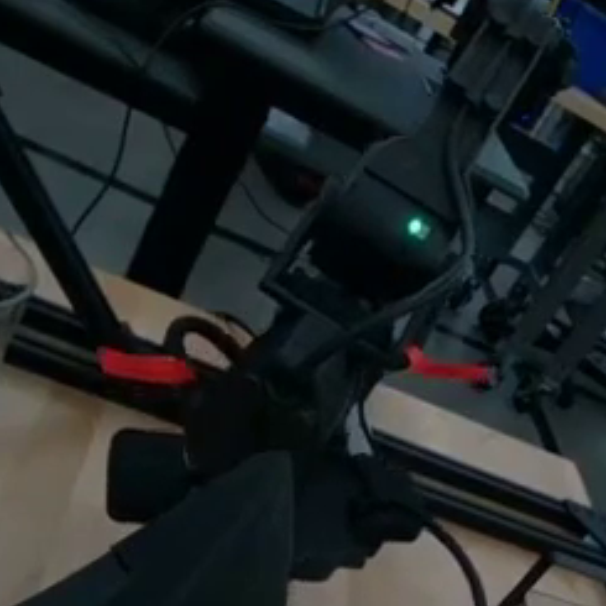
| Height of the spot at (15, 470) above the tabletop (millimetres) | 0 |
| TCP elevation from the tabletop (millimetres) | 397 |
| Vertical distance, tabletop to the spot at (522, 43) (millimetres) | 397 |
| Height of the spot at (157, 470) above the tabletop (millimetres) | 139 |
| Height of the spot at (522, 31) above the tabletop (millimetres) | 402 |
